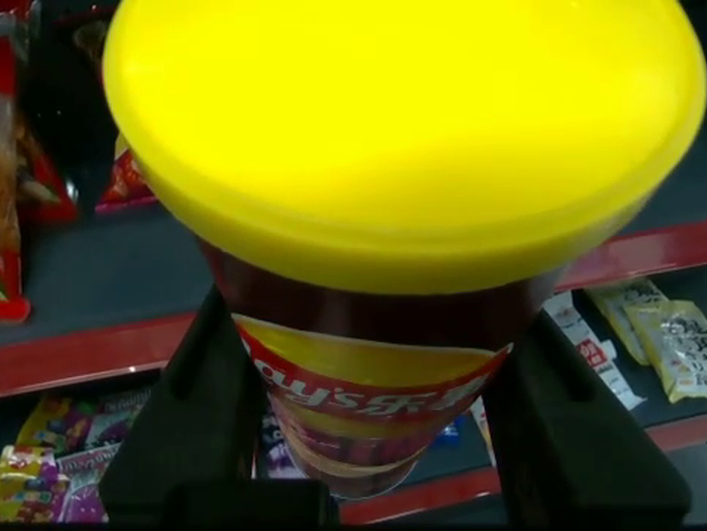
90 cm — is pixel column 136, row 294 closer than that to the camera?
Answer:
yes
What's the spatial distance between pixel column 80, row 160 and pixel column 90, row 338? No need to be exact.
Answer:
It's about 25 cm.
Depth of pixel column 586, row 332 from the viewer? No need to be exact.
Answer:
It's about 80 cm away.
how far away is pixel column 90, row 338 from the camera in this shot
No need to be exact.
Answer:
The camera is 35 cm from pixel column 90, row 338.
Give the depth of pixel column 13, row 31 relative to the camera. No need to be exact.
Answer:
It's 45 cm away.
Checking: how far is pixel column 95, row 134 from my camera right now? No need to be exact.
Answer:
About 52 cm.
